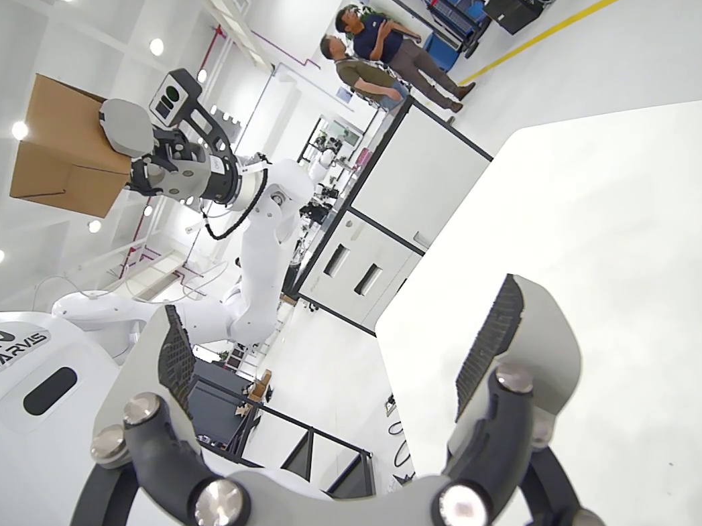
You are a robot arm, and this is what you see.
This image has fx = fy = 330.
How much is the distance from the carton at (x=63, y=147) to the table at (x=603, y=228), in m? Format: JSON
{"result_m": 0.577}
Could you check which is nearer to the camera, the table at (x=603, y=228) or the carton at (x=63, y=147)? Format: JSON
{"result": "carton"}
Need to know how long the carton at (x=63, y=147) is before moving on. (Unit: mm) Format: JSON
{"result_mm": 112}
